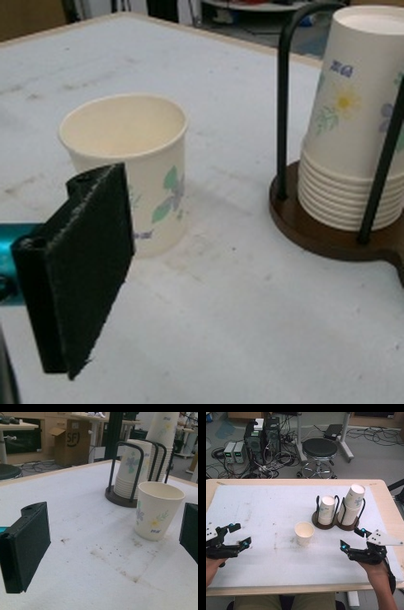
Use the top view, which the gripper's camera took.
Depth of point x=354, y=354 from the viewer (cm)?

20.2 cm or so.

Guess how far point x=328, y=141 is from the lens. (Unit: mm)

It's 235 mm away.

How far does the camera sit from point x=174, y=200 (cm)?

Approximately 24.9 cm.

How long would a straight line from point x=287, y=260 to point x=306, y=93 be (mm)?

Straight line: 252 mm.

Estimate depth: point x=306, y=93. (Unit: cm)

Close to 44.5 cm.

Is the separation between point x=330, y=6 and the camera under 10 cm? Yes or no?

no

